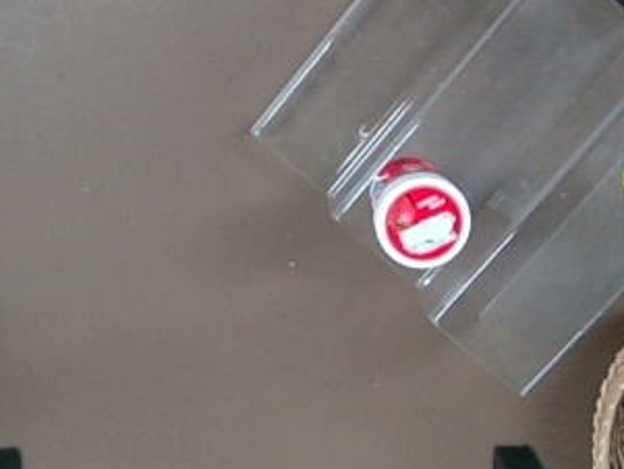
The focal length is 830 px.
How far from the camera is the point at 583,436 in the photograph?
690 millimetres

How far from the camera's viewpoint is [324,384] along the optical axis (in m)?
0.667

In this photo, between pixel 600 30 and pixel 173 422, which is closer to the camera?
pixel 600 30

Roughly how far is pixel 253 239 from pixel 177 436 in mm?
179

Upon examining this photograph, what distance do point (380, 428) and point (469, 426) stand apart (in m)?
0.072

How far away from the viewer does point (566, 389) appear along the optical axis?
0.675 meters

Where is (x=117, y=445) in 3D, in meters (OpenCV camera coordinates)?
(-0.158, 0.170, 0.687)

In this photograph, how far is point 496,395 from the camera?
0.671m

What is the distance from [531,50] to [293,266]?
24.1 centimetres

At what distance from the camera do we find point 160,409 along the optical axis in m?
0.677

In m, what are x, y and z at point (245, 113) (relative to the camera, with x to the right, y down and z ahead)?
(-0.050, -0.091, 0.612)

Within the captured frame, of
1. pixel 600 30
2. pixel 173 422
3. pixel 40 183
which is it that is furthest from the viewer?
pixel 173 422

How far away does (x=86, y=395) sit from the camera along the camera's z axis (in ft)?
2.217

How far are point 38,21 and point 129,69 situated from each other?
75 millimetres

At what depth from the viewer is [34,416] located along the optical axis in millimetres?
681

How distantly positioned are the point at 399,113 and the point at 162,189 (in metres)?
0.188

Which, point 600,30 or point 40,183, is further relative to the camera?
point 40,183

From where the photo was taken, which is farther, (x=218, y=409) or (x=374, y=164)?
(x=218, y=409)

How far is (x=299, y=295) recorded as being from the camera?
2.122ft

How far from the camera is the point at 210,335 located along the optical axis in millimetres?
659

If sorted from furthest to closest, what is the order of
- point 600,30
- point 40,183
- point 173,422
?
point 173,422 > point 40,183 > point 600,30

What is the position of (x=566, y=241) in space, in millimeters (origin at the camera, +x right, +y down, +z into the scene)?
(191, 5, 617)

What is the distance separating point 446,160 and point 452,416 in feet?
0.686
